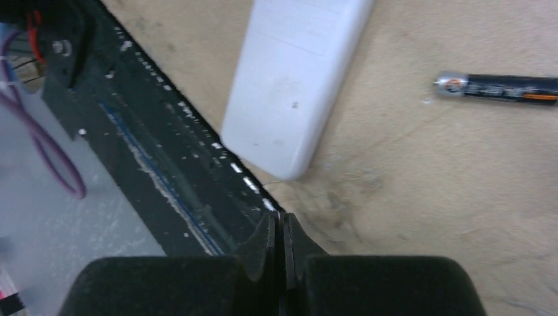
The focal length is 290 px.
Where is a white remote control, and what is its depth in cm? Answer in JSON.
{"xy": [303, 33], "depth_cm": 12.6}
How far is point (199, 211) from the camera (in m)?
0.206
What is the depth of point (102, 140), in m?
0.246
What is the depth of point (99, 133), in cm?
24.7
